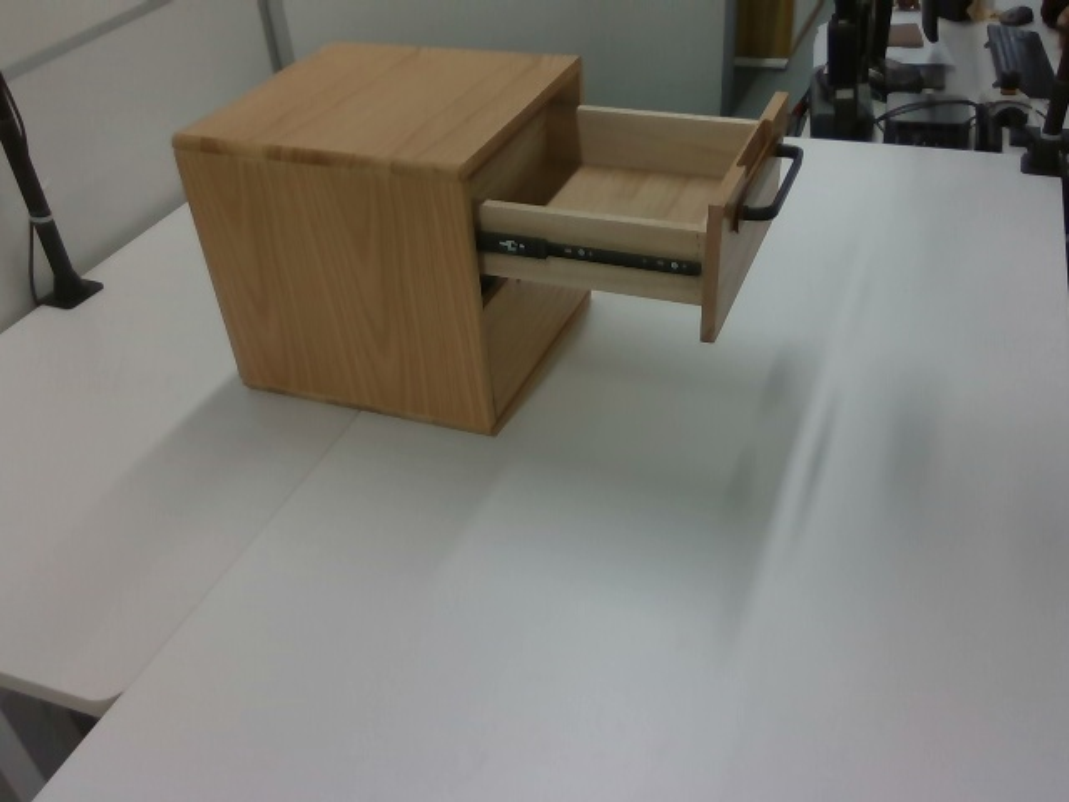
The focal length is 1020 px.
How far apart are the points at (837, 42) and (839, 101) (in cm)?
6.4
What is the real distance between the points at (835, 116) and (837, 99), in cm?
2.2
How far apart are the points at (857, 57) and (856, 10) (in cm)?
4.3
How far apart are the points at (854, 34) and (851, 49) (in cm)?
1.4
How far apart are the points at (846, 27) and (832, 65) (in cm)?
3.6
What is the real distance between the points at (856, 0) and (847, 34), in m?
0.038
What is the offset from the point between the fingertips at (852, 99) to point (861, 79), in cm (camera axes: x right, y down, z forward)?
1.7, -2.9, 2.7
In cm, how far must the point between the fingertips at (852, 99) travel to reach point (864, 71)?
4.5
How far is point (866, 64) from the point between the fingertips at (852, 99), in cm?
4.8
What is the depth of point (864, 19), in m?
0.977
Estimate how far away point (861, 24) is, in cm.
98.0
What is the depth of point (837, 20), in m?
0.966
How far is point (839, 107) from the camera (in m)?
1.002
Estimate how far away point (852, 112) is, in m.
1.008
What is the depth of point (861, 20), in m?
0.978
